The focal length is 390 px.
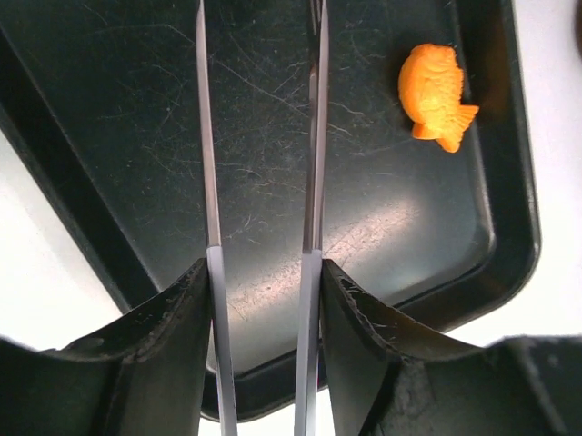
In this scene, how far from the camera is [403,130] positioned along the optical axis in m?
0.228

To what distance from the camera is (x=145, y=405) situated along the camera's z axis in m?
0.063

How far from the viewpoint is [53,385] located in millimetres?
41

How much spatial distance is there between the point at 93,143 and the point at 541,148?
10.47 inches

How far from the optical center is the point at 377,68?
21.3 centimetres

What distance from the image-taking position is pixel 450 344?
7.3cm

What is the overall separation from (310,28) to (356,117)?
0.173ft

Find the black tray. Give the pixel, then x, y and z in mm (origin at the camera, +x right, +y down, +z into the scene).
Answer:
(64, 136), at (-114, -41, 188)

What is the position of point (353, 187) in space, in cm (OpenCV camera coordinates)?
(3.6, -1.8, 23.4)

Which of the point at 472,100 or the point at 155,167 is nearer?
the point at 155,167

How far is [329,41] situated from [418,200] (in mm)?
110

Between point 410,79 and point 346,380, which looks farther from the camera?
point 410,79

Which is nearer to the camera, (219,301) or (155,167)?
(219,301)

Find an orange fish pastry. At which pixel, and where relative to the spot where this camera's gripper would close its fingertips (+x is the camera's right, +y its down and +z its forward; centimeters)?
(433,84), offset (8.2, -8.7, 5.4)

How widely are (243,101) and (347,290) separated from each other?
0.131m

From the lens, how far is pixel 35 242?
0.203 m

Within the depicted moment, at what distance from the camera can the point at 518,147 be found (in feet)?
0.736

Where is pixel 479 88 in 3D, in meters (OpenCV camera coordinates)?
(0.105, -0.072, 0.223)

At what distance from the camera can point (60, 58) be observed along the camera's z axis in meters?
0.178
